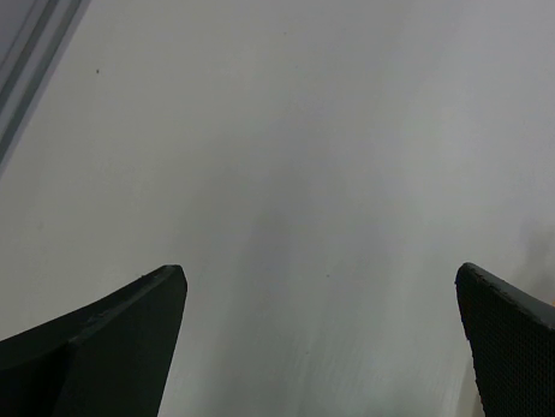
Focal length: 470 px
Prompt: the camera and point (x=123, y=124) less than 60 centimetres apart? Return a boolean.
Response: True

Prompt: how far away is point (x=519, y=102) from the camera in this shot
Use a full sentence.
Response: Point (x=519, y=102) has a depth from the camera of 40.8 centimetres.

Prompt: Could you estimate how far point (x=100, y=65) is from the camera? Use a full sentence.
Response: The z-distance from the camera to point (x=100, y=65) is 40.5 centimetres.

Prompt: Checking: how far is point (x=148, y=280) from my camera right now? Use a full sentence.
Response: The camera is separated from point (x=148, y=280) by 13.6 centimetres.

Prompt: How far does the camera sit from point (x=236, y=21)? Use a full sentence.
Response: Along the camera's viewing axis, point (x=236, y=21) is 41.8 centimetres out.

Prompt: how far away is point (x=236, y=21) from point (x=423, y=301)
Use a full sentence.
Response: In the real scene, point (x=423, y=301) and point (x=236, y=21) are separated by 28.8 centimetres, point to point.

